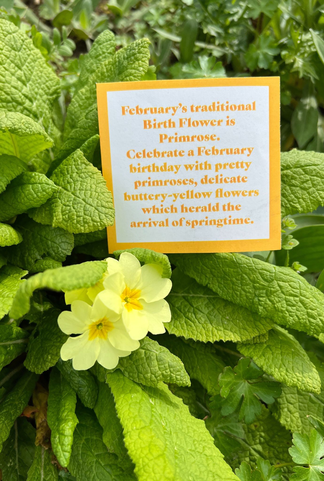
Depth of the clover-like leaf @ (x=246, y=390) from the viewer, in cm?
about 23.4 cm
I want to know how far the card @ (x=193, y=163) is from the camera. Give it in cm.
about 24.0 cm
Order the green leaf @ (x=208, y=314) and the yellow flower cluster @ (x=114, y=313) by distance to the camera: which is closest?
the yellow flower cluster
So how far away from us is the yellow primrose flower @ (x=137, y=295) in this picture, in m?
about 0.212 m
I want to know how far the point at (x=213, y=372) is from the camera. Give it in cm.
about 24.3 cm
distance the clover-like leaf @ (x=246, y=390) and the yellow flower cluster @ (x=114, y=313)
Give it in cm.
about 7.5 cm
